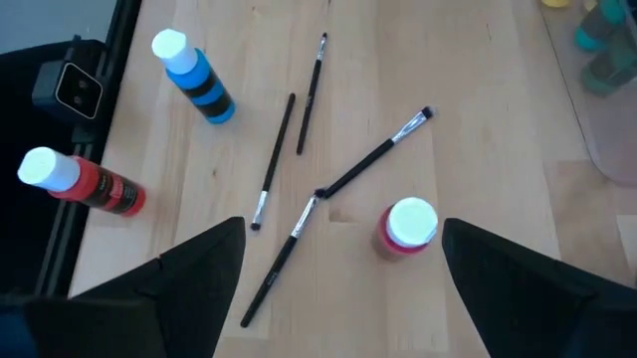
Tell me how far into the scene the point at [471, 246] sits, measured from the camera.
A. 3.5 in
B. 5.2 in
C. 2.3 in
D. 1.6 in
A

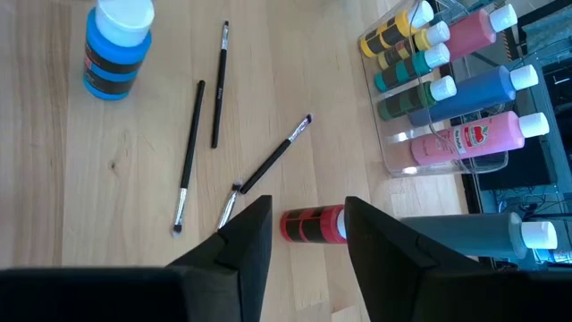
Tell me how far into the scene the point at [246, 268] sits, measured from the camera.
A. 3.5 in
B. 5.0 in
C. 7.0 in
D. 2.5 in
D

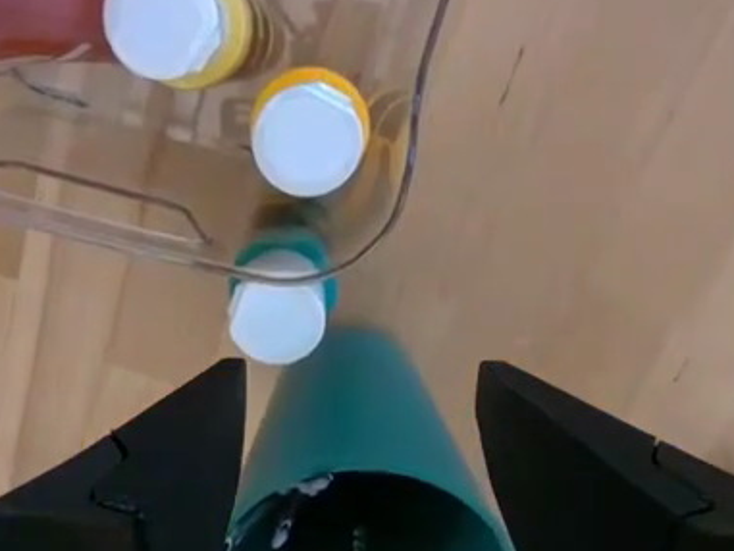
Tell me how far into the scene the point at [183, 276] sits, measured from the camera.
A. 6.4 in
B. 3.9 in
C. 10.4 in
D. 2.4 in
C

